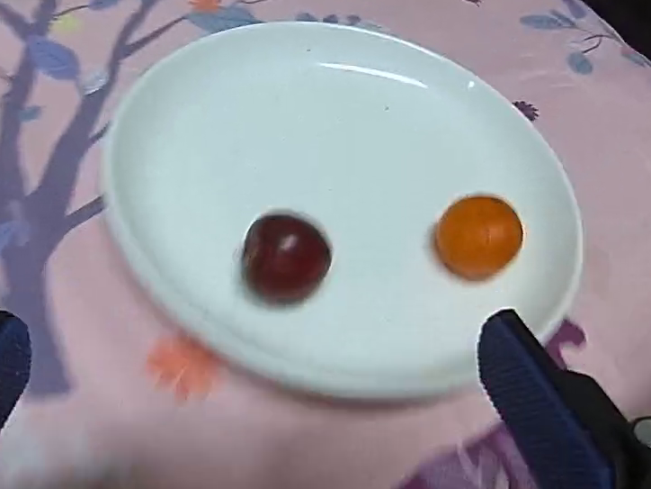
(1) If the arm on the image's left takes whichever of the two is further left, which does it take, the orange mandarin @ (479,236) or the dark red plum?
Solution: the dark red plum
(2) To help someone find the orange mandarin @ (479,236), should I tell them to look right of the dark red plum in the image?
Solution: yes
